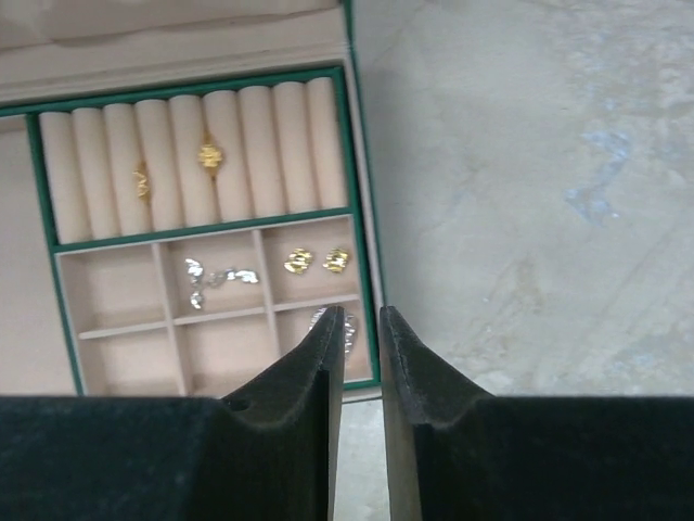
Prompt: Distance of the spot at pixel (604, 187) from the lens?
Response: 28.2 cm

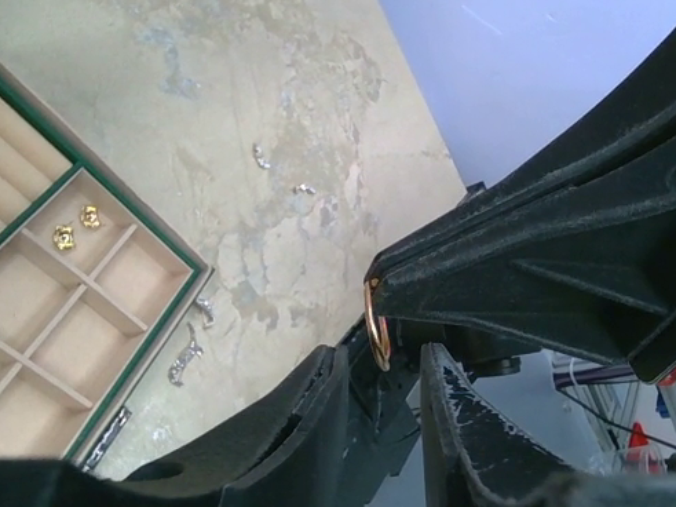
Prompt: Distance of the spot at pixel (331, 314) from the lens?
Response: 53.0 cm

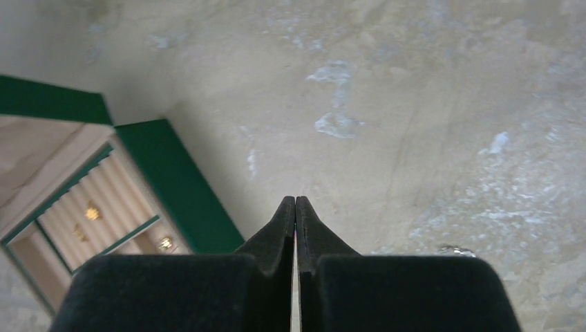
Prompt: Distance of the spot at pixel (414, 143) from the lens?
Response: 21.9 cm

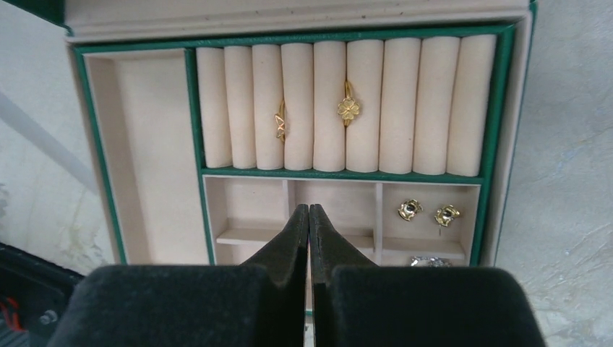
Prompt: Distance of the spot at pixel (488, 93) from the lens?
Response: 13.7 cm

